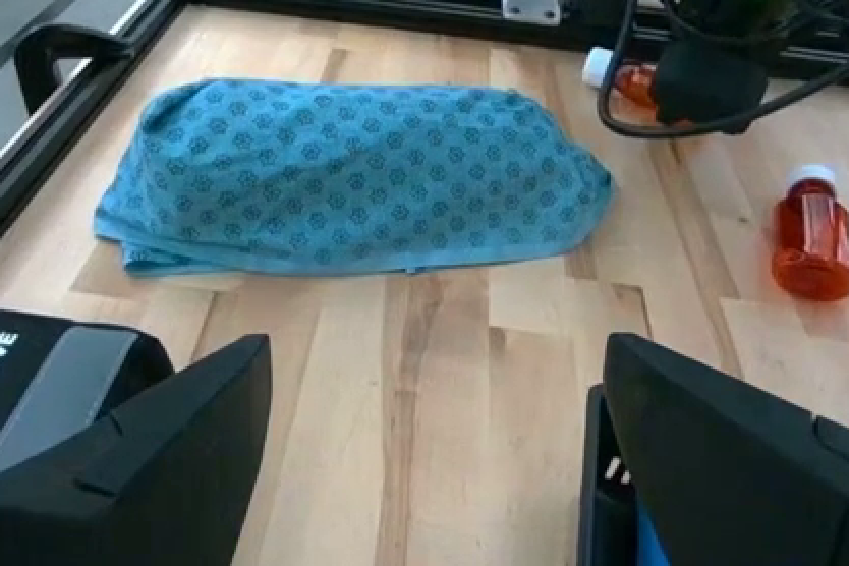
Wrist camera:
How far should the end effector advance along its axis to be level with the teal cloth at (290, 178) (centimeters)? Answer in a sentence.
I'd say 23 cm.
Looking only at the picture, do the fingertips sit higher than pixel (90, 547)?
Yes.
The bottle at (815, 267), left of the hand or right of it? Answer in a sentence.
I'd say right.
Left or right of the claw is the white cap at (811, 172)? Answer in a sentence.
The answer is right.
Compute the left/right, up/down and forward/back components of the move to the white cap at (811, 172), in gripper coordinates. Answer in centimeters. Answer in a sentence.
It's 27 cm right, 5 cm down and 32 cm forward in the gripper's frame.
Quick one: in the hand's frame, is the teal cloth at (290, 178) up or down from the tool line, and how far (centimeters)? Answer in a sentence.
Move the gripper 3 cm down.
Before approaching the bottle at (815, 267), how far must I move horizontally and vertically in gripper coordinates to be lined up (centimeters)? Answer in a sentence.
The alignment correction needed for the bottle at (815, 267) in the gripper frame is 23 cm right and 8 cm down.
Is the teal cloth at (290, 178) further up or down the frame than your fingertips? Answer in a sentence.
In the frame, the teal cloth at (290, 178) appears further up.
